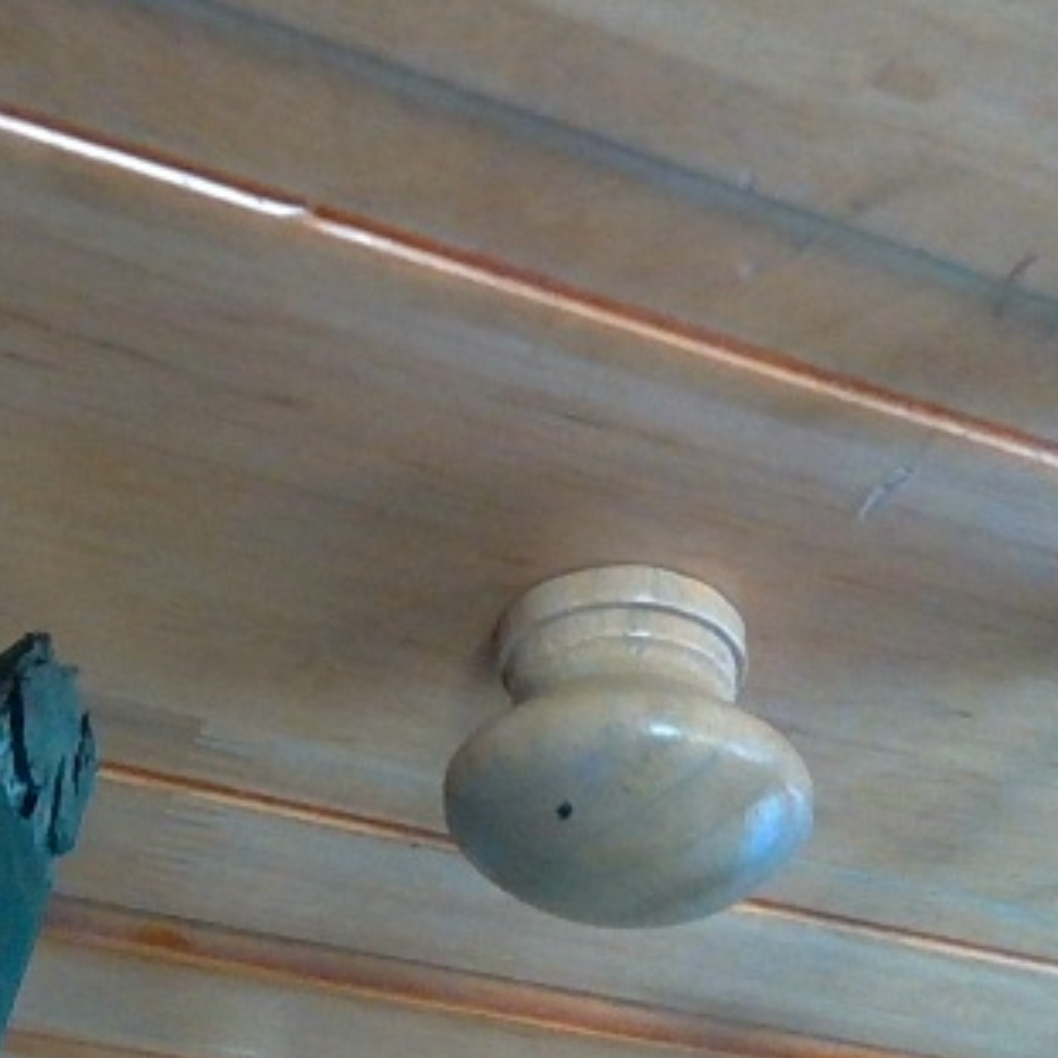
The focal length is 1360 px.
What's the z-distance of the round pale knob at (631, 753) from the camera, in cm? 8.6 centimetres.
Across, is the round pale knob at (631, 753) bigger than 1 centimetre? Yep.
